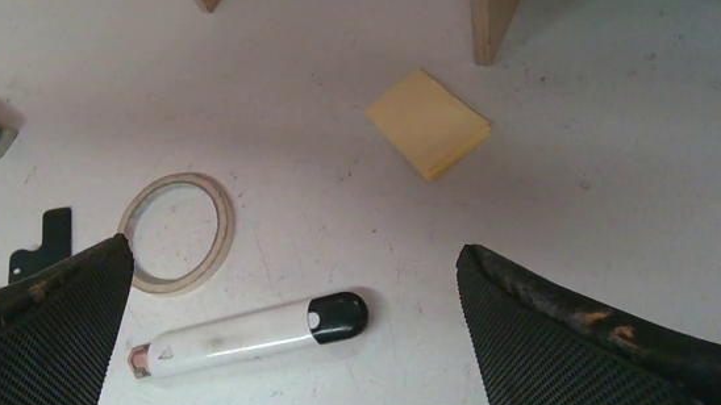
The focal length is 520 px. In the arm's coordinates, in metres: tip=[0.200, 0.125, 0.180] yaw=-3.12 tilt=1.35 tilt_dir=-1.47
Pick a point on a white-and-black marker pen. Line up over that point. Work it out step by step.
White-and-black marker pen: at (250, 334)
Going straight down, the gripper lands at: (398, 353)
Gap right in the image ≈ -0.087 m
Gap up in the image ≈ 0.012 m
Image right, in the arm's axes = (cos(yaw), sin(yaw)) = (cos(-3.12), sin(-3.12)) = (-1.000, -0.022)
Image up, in the arm's axes = (-sin(yaw), cos(yaw)) = (0.022, -1.000)
Move = gap right · image right + gap up · image up = -0.087 · (-1.000, -0.022) + 0.012 · (0.022, -1.000) = (0.087, -0.010) m
New position = tip + move = (0.200, 0.125) + (0.087, -0.010) = (0.287, 0.115) m
Distance to move = √(0.087² + (-0.010)²) = 0.088 m
Lined up before the move (within 0.02 m)? 0.088 ≥ 0.02, so no
